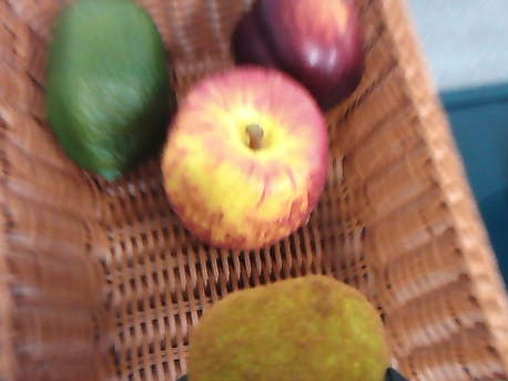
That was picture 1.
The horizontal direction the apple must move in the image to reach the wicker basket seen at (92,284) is left.
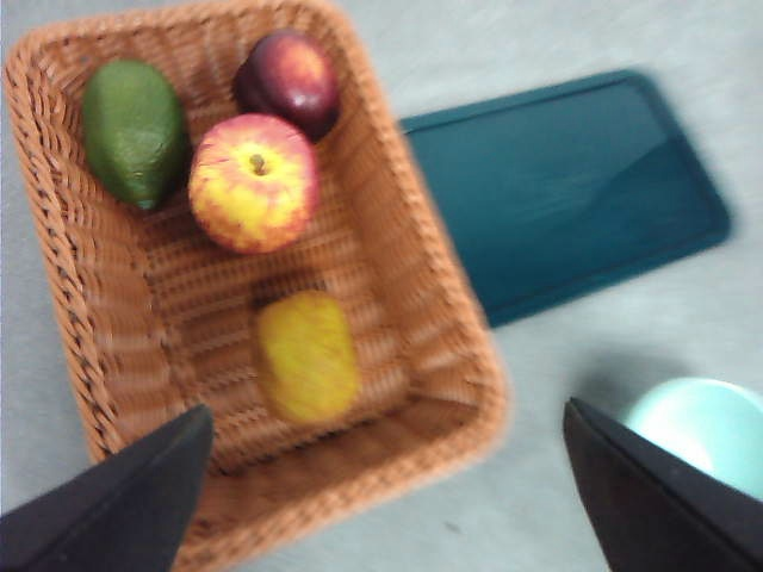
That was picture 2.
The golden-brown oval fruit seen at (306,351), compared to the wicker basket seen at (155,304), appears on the right side in the image.
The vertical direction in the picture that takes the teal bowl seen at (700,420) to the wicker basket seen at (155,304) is up.
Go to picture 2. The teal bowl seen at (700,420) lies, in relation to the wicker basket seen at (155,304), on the right side of it in the image.
